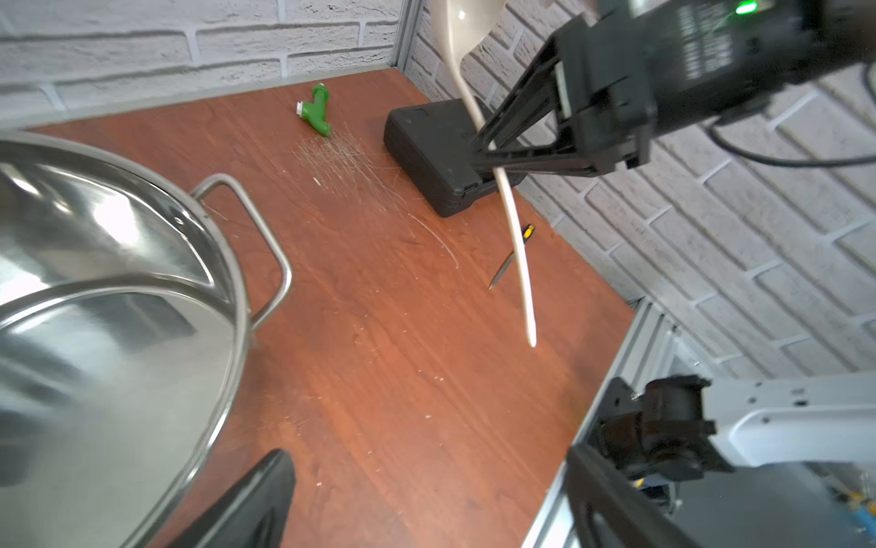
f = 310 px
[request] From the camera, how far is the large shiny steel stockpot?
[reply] 240 mm
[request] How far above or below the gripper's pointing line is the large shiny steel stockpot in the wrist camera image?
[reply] 143 mm down
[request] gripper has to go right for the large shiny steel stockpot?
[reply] no
